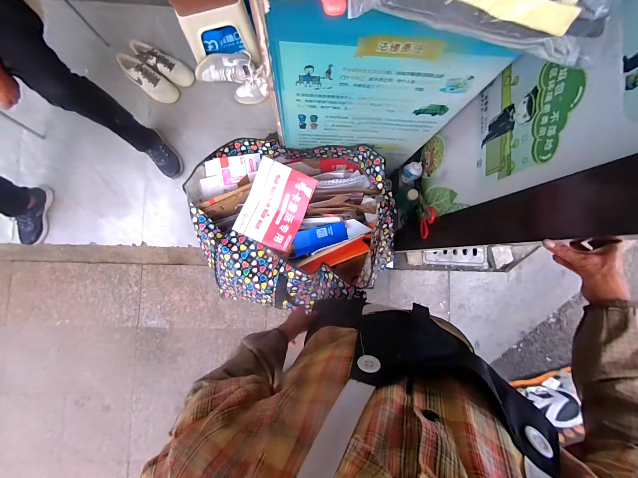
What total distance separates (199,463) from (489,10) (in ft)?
1.83

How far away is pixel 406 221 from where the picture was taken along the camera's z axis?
1.17m

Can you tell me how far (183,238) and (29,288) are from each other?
64.9 cm

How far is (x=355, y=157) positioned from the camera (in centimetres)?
103.9

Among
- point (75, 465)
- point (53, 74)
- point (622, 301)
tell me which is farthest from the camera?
point (75, 465)

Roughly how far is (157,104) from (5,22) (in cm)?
54.4

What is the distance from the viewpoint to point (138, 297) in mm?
1258

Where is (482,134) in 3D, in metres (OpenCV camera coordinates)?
(0.429, -0.273, 0.731)

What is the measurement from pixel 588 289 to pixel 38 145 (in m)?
1.96

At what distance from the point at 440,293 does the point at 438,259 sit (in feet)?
0.56

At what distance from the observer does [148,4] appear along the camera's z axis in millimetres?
1300

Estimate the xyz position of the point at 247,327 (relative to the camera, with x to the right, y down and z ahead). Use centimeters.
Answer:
(-32.9, 41.0, 129.0)

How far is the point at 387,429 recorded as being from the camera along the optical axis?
8.45 inches

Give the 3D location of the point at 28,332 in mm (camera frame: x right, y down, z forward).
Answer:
(-1228, 394, 1180)

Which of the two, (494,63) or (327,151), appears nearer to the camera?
(494,63)

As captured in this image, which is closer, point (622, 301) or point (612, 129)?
point (622, 301)

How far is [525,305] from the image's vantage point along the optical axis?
137.9cm

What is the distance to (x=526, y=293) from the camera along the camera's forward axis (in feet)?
4.51

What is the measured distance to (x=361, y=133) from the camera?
88.0 cm

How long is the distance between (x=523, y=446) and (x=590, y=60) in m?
0.57

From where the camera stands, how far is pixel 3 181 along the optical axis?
104.1 centimetres

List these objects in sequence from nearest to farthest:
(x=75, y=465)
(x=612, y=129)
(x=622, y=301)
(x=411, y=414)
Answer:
(x=411, y=414)
(x=622, y=301)
(x=612, y=129)
(x=75, y=465)

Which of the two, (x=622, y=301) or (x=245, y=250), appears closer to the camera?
(x=622, y=301)
